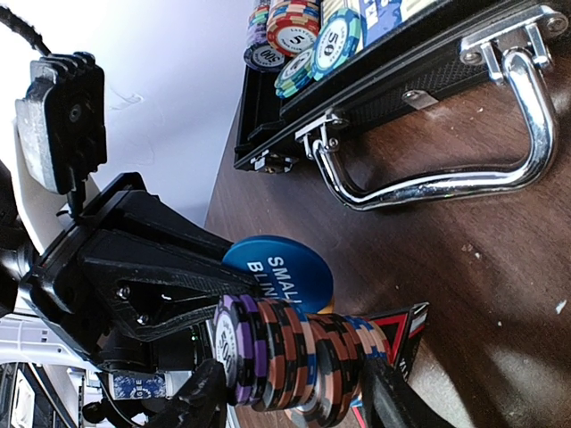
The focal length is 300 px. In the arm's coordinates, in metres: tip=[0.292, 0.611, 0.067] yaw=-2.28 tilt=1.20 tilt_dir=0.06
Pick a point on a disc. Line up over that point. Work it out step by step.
Disc: at (235, 347)
Where the gripper would land: (294, 373)
Error right in the picture ≈ 0.003 m
Error up in the picture ≈ 0.012 m
Picture right, in the arm's axes = (cos(yaw), sin(yaw)) = (cos(-2.28), sin(-2.28)) = (-0.651, -0.759)
Picture up, in the arm's axes = (-sin(yaw), cos(yaw)) = (0.759, -0.651)
Move = error right · picture right + error up · picture up = 0.003 · (-0.651, -0.759) + 0.012 · (0.759, -0.651) = (0.007, -0.010) m
Target = tip + move = (0.292, 0.611) + (0.007, -0.010) = (0.299, 0.601) m
Distance to move = √(0.007² + (-0.010)²) = 0.012 m
Already lined up (within 0.02 m)? 0.012 < 0.02, so yes
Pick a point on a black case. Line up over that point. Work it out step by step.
Black case: at (417, 57)
Where the gripper would land: (294, 373)
Error right in the picture ≈ 0.057 m
Error up in the picture ≈ 0.093 m
Picture right, in the arm's axes = (cos(yaw), sin(yaw)) = (cos(-2.28), sin(-2.28)) = (-0.651, -0.759)
Picture up, in the arm's axes = (-sin(yaw), cos(yaw)) = (0.759, -0.651)
Move = error right · picture right + error up · picture up = 0.057 · (-0.651, -0.759) + 0.093 · (0.759, -0.651) = (0.033, -0.104) m
Target = tip + move = (0.292, 0.611) + (0.033, -0.104) = (0.325, 0.507) m
Distance to move = √(0.033² + (-0.104)²) = 0.109 m
Already lined up (within 0.02 m)? 0.109 ≥ 0.02, so no
